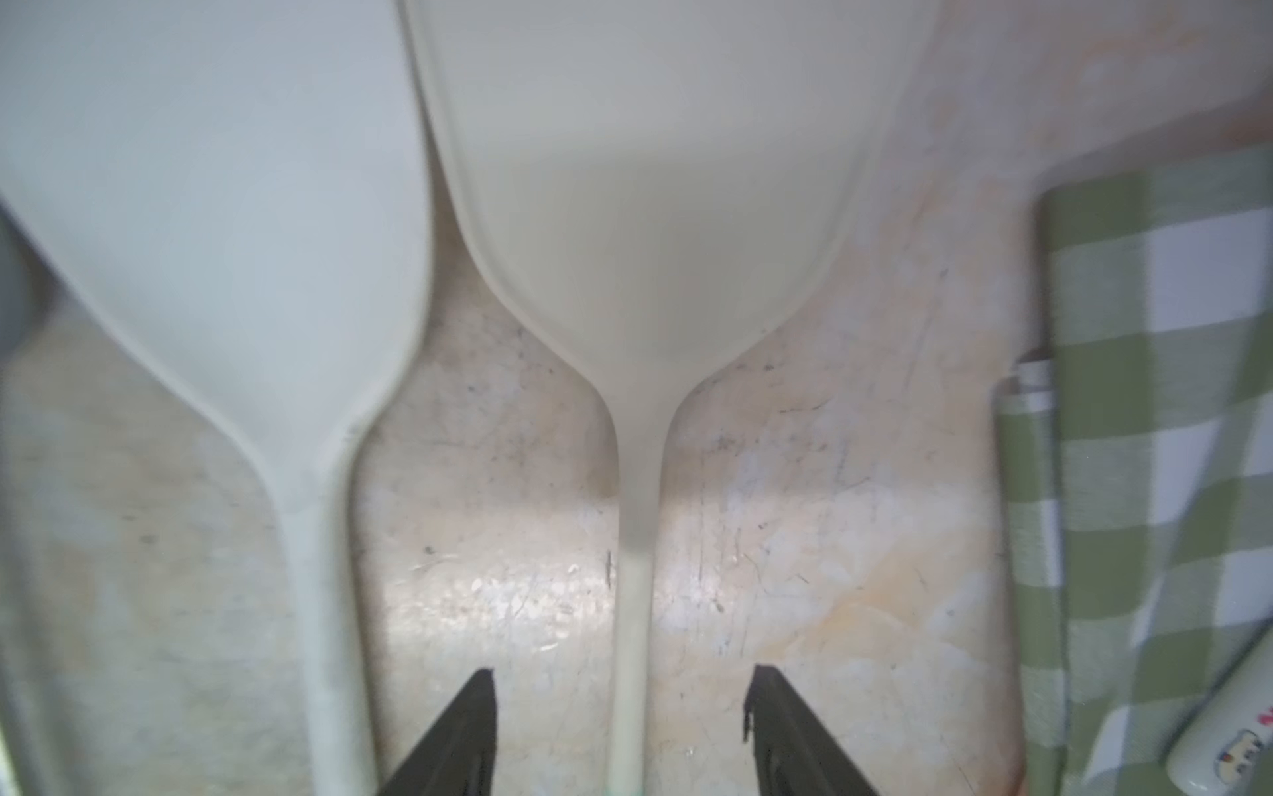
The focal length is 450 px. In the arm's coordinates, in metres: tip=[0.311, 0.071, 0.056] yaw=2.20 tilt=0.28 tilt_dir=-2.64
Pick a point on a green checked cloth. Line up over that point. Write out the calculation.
Green checked cloth: pixel (1134, 421)
Where the gripper would land: (626, 575)
Gap right in the picture ≈ 0.137 m
Gap up in the picture ≈ 0.046 m
Picture right, in the arm's axes = (cos(yaw), sin(yaw)) = (cos(2.20), sin(2.20)) = (-0.589, 0.808)
Picture up, in the arm's axes = (-sin(yaw), cos(yaw)) = (-0.808, -0.589)
Move = gap right × picture right + gap up × picture up = 0.137 × (-0.589, 0.808) + 0.046 × (-0.808, -0.589) = (-0.118, 0.084) m
Target = tip + move = (0.311, 0.071) + (-0.118, 0.084) = (0.193, 0.155) m
Distance to move = √((-0.118)² + 0.084²) = 0.145 m
Lined up to begin with (within 0.02 m)? 0.145 ≥ 0.02, so no
